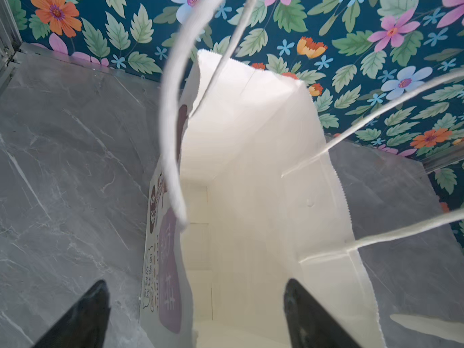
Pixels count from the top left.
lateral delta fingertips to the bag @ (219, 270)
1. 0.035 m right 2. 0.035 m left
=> 1.
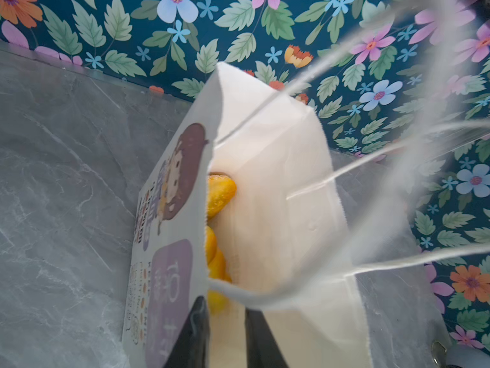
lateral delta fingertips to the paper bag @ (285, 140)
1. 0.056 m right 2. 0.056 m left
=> 1.
